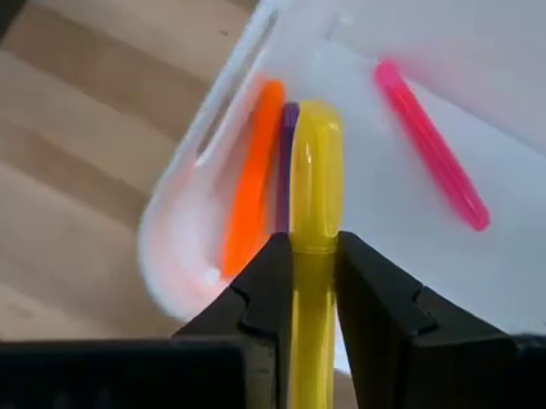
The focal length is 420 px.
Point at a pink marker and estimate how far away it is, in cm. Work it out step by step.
Location: (438, 158)
Endpoints: (378, 65), (483, 228)
Span in pixels = sqrt((483 - 378)^2 + (228 - 65)^2) = 194 px
Real span ≈ 9.3 cm
Depth = focal length * real span / span in pixels = 420 * 9.3 / 194 = 20.1 cm
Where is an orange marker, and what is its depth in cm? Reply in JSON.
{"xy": [245, 236], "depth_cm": 18.3}
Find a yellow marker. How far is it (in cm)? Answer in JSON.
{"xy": [315, 176], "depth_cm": 10.2}
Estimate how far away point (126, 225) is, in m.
0.18
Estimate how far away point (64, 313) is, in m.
0.18
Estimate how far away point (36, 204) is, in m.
0.18
